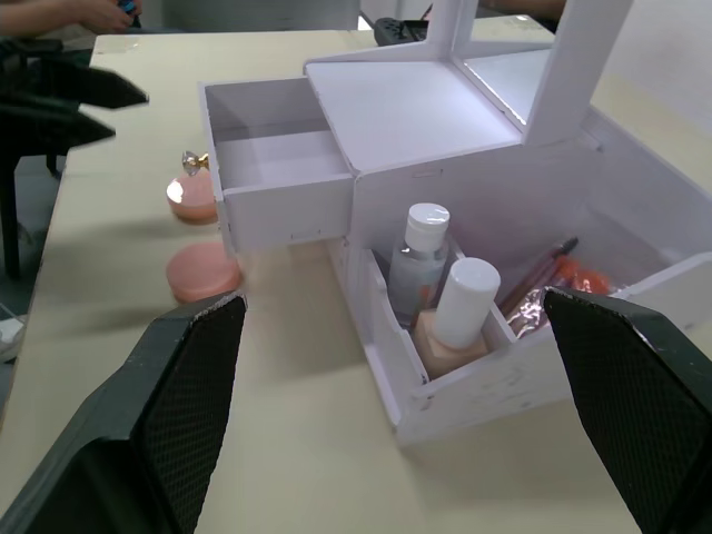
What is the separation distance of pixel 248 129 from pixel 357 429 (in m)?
0.25

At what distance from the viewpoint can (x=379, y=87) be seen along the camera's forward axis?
0.33 metres

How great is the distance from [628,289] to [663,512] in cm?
16.9

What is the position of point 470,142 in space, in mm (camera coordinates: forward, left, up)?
(277, -71, 76)

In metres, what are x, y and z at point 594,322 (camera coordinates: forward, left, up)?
(0.083, -0.045, -0.011)

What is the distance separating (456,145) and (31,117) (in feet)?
0.85

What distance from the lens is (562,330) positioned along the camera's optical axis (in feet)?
0.31

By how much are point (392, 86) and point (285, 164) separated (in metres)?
0.10

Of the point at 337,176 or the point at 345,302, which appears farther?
the point at 345,302

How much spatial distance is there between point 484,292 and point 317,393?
13.9 centimetres

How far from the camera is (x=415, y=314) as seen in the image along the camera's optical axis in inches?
10.74

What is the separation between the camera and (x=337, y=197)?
0.27 metres

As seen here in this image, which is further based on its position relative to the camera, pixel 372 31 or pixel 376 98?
pixel 372 31

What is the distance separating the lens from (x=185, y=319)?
0.07 meters

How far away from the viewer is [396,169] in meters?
0.25

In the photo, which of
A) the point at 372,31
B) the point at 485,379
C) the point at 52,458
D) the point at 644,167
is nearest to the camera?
the point at 52,458

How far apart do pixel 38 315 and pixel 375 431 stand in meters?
0.25

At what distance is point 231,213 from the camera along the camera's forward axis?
9.81 inches

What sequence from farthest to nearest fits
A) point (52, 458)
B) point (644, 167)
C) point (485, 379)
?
1. point (644, 167)
2. point (485, 379)
3. point (52, 458)

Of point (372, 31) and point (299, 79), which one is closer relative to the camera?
point (299, 79)

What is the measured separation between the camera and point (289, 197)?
25.3cm

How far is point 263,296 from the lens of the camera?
337 millimetres

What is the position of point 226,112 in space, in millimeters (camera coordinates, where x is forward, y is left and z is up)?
(343, 104, 118)
